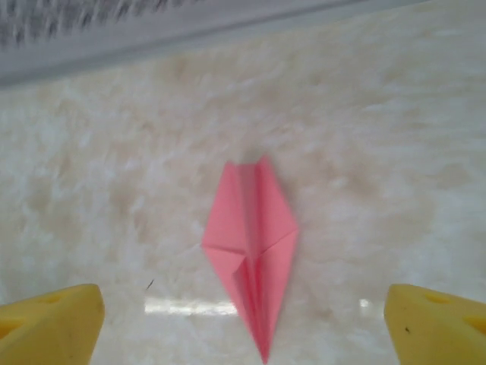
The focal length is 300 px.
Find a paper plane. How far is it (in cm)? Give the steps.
Position in the image: (254, 252)
Edges: (202, 244), (291, 266)
Apparent span = sqrt((291 - 202)**2 + (266 - 244)**2) = 92 px
Real span ~ 9.7 cm
Depth = focal length * real span / apparent span = 300 * 9.7 / 92 = 31.6 cm
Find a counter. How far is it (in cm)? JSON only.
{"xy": [395, 190], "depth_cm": 30.1}
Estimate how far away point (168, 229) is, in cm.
34.3
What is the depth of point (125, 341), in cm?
31.7
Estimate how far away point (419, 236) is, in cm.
28.4
